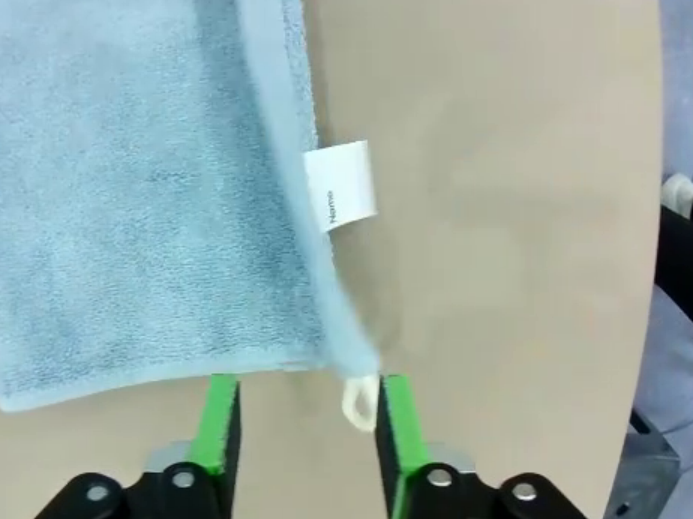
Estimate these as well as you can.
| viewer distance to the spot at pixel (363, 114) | 212 mm |
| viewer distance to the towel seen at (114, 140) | 197 mm |
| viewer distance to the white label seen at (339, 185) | 216 mm |
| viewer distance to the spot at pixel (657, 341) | 1348 mm |
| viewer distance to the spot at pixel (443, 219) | 228 mm |
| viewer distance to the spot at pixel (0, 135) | 187 mm |
